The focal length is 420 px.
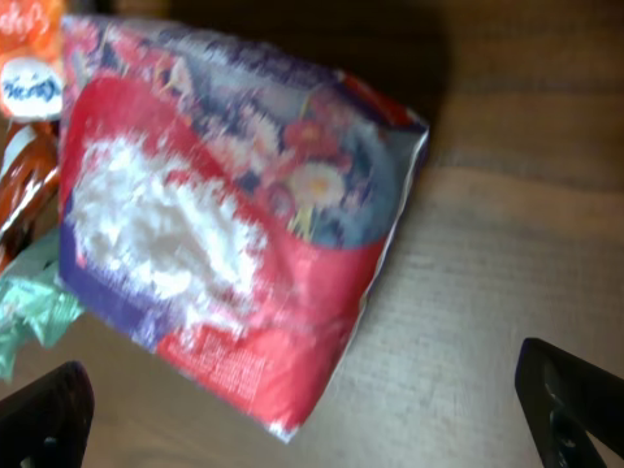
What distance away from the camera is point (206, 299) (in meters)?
0.14

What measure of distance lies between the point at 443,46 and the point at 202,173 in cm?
9.1

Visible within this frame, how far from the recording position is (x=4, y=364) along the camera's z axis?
0.800ft

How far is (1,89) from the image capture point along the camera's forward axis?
18.7 cm

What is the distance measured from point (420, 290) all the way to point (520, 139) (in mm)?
66

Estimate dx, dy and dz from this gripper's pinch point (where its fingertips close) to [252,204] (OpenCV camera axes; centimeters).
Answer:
(-1.2, -4.3, 2.8)

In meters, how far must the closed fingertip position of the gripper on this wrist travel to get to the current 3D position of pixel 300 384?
0.05

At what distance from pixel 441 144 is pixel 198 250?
0.302 feet

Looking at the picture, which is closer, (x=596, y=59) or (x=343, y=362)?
(x=596, y=59)

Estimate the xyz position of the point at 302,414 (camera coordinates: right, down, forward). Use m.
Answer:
(-0.004, 0.063, 0.148)

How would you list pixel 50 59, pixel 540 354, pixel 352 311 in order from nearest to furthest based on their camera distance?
pixel 540 354 < pixel 352 311 < pixel 50 59

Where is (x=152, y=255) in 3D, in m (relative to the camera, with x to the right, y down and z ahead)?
(-0.053, 0.007, 0.139)

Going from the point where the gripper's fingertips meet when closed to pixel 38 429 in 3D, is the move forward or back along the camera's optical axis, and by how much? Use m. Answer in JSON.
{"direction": "back", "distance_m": 0.020}

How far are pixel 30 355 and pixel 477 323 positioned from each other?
13.13 inches

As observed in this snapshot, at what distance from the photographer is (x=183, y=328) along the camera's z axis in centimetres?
14.7

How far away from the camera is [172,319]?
0.483 ft

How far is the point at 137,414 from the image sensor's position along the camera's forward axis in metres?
0.28

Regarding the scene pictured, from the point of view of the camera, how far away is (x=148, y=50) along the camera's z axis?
128mm

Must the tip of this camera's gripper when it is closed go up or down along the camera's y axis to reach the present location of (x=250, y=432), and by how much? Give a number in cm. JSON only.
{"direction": "down", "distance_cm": 7.8}

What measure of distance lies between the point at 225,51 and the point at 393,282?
0.353 ft

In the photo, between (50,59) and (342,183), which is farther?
(50,59)

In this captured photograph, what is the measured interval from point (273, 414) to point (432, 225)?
9.0cm

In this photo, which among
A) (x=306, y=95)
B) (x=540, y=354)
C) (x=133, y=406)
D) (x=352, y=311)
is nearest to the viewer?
(x=540, y=354)

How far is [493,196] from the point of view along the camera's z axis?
5.90 inches

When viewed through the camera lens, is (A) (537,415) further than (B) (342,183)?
No

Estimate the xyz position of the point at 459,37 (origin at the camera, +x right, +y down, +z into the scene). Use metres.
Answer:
(0.049, -0.065, 0.141)

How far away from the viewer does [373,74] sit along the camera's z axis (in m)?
0.15
